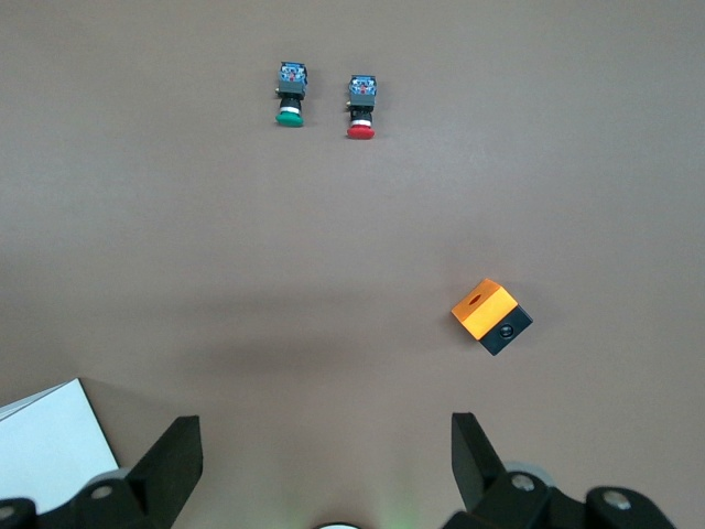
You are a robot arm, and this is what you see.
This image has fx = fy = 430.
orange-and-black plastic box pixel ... <491, 315>
